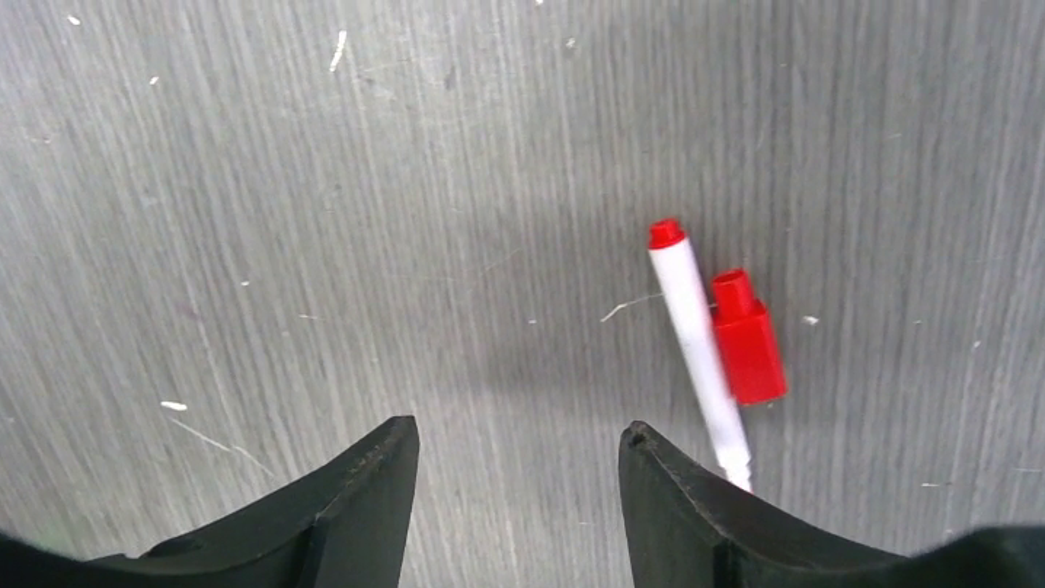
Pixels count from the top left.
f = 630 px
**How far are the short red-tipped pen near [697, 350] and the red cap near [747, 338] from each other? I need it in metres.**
0.012 metres.

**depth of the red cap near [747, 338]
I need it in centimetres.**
15.6 centimetres.

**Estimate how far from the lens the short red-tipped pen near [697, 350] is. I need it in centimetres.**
16.2 centimetres.

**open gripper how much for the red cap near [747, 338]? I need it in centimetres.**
1.4 centimetres.

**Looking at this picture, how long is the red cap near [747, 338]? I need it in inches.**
1.4 inches.

